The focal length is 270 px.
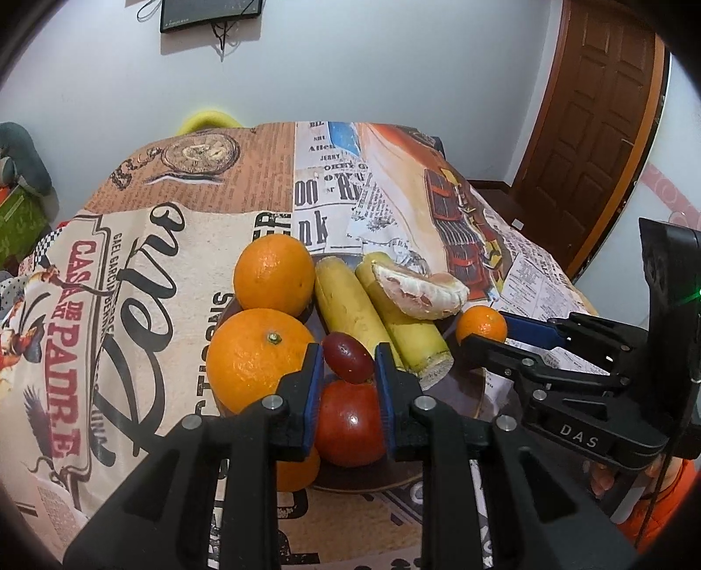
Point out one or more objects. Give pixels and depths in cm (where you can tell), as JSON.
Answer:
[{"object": "wall-mounted dark screen", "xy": [210, 13]}, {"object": "small dark red grape", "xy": [348, 358], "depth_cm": 12.2}, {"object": "red tomato", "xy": [348, 423], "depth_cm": 11.6}]

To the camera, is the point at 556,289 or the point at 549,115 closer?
the point at 556,289

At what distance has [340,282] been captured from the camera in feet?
0.64

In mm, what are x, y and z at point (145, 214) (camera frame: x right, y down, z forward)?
(-244, -81, 244)

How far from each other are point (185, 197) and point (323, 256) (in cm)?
20.3

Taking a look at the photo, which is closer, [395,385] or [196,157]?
[395,385]

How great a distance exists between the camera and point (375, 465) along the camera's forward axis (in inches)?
5.08

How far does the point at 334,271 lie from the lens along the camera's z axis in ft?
0.66

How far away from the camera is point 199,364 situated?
6.50 inches

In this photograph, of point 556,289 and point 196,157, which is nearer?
point 556,289

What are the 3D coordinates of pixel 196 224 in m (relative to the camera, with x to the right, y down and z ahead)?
(-0.174, -0.065, 0.262)

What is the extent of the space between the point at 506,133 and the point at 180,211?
2.09 meters

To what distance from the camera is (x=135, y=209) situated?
249 mm

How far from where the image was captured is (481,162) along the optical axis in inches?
65.12

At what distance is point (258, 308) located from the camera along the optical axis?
14.7 centimetres

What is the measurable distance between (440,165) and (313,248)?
0.31 m

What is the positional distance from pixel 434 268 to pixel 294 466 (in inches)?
8.65

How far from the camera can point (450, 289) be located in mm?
174
